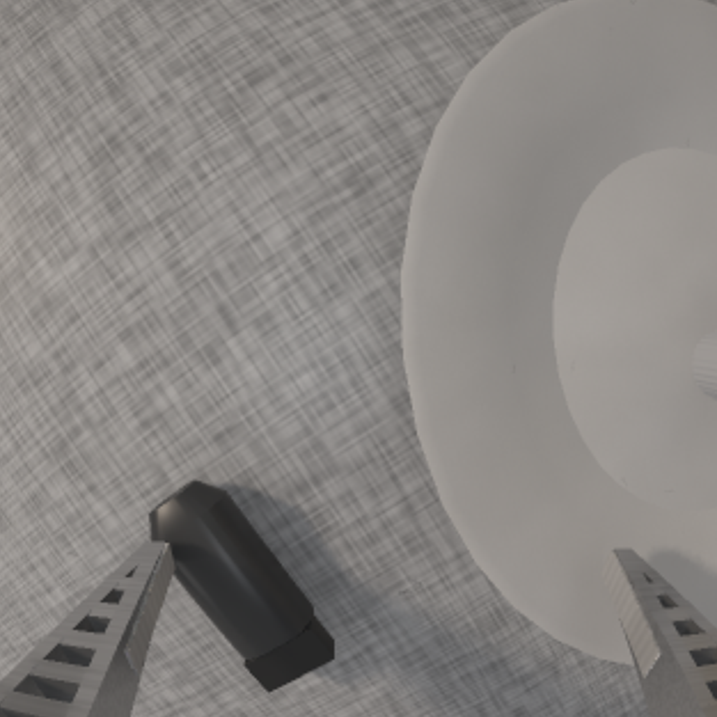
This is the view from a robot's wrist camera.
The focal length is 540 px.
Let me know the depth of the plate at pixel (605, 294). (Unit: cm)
11.5
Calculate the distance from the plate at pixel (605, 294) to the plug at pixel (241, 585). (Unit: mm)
104
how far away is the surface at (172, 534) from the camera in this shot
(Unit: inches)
4.0
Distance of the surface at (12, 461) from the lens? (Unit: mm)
114
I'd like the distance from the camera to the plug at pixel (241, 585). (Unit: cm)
10.3
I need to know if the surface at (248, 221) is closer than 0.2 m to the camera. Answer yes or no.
Yes
